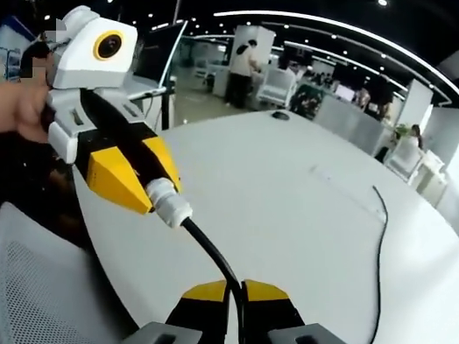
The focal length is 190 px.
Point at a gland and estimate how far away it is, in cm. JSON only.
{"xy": [170, 207], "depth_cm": 10.4}
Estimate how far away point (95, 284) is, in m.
0.21
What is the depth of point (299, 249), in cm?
31.8
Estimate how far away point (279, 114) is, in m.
0.91
